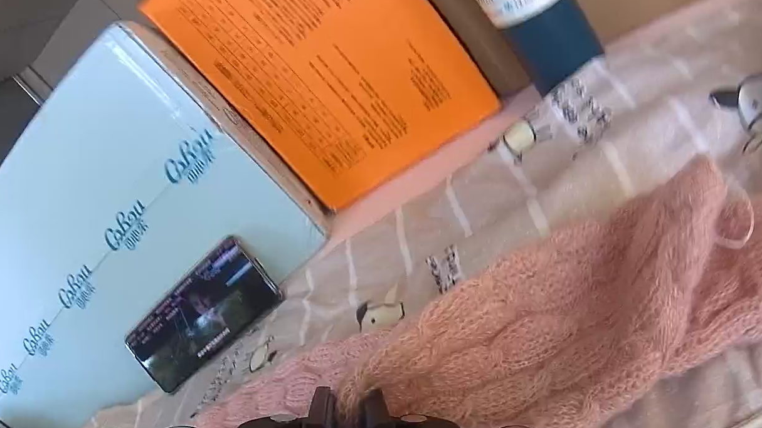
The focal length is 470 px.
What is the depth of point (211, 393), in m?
0.351
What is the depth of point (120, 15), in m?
3.146
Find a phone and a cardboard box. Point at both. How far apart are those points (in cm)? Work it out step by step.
Phone: at (227, 291), depth ≈ 40.0 cm
Cardboard box: at (287, 5), depth ≈ 33.4 cm
Gap across the image ≈ 24.0 cm
Depth gap = 40.0 - 33.4 = 6.6 cm
Straight-line distance = sqrt(gap across the image^2 + depth gap^2) = sqrt(24.0^2 + 6.6^2) = 24.9 cm
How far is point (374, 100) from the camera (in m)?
0.380
